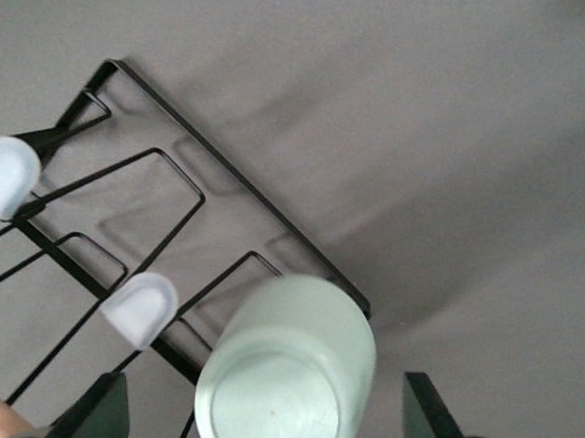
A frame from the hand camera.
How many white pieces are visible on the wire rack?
Two white pieces

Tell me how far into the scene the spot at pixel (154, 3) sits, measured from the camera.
It's about 0.273 metres away.

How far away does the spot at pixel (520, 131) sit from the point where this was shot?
0.276 metres or so.

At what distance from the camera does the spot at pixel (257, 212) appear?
Maybe 0.303 metres.

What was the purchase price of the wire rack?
The price of the wire rack cannot be determined from the photo.

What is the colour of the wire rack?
Black

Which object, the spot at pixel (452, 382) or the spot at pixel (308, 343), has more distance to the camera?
The spot at pixel (452, 382), by depth.

